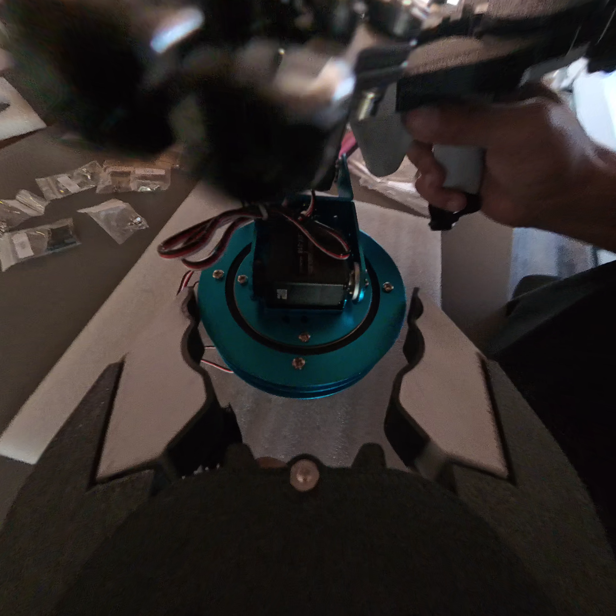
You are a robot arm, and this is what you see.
- the spot at (395, 457) depth value: 17.8 cm
- the spot at (122, 367) depth value: 8.0 cm
- the spot at (41, 205) depth value: 26.2 cm
- the spot at (466, 331) depth value: 23.4 cm
- the spot at (276, 407) depth value: 18.8 cm
- the spot at (420, 458) depth value: 6.7 cm
